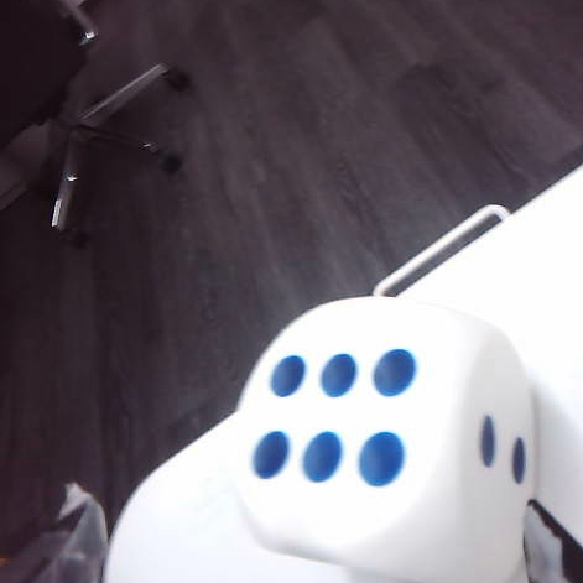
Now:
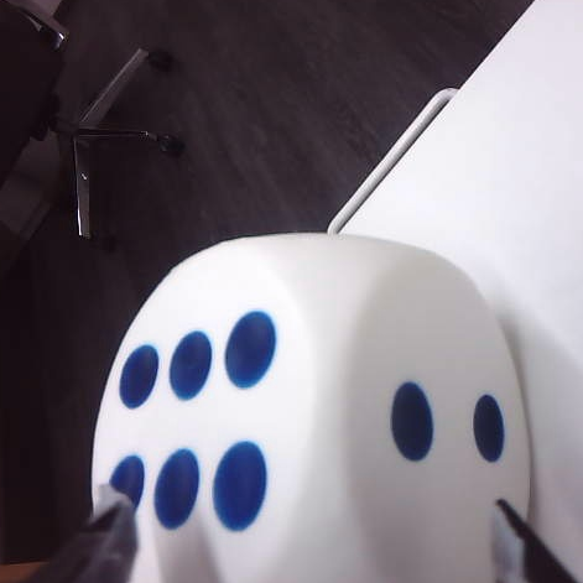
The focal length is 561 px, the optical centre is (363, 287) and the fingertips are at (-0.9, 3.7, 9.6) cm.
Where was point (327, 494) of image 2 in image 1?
[446, 474]
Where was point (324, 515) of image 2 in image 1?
[443, 487]
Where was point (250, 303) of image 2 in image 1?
[394, 343]
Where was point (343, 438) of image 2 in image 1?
[457, 441]
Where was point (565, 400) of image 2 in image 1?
[567, 453]
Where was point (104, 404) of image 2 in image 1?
[250, 388]
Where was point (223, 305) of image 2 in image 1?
[368, 340]
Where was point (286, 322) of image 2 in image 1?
[423, 360]
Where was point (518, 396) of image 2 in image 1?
[533, 442]
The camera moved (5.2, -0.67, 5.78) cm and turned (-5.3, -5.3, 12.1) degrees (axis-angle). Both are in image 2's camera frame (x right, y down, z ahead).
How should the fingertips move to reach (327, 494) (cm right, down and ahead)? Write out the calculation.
Same point in image 1: (446, 474)
Lens distortion: small
With the camera's turn undone = (446, 474) rotated by (5.3, 5.3, -12.1) degrees = (529, 395)
Parallax in x = 529 - 327 = 202 px
Pixels from centre = 529 - 363 = 166 px
Depth = (focal length * move right - pixels from centre * move ahead) / parallax = (561 * 5.2 - 166 * 5.78) / 202 = (2917.2 - 959.48) / 202 = 1957.72 / 202 = 9.7 cm
Right of the camera = (x - centre x) * depth / focal length = (327 - 363) * 9.7 / 561 = -0.6 cm
Down from the camera = (y - centre y) * depth / focal length = (494 - 287) * 9.7 / 561 = 3.6 cm
Offset = (right, down, depth) - fingertips = (-0.6, 3.6, 9.7) - (-0.9, 3.7, 9.6) = (0.3, -0.1, 0.1) cm
Between the fingers? yes
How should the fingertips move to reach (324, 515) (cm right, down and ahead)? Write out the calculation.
Same point in image 1: (443, 487)
Lens distortion: small
With the camera's turn undone = (443, 487) rotated by (5.3, 5.3, -12.1) degrees = (528, 408)
Parallax in x = 528 - 324 = 204 px
Pixels from centre = 528 - 363 = 165 px
Depth = (focal length * move right - pixels from centre * move ahead) / parallax = (561 * 5.2 - 165 * 5.78) / 204 = (2917.2 - 953.7) / 204 = 1963.5 / 204 = 9.6 cm
Right of the camera = (x - centre x) * depth / focal length = (324 - 363) * 9.6 / 561 = -0.7 cm
Down from the camera = (y - centre y) * depth / focal length = (515 - 287) * 9.6 / 561 = 3.9 cm
Offset = (right, down, depth) - fingertips = (-0.7, 3.9, 9.6) - (-0.9, 3.7, 9.6) = (0.2, 0.2, 0.0) cm
Between the fingers? yes
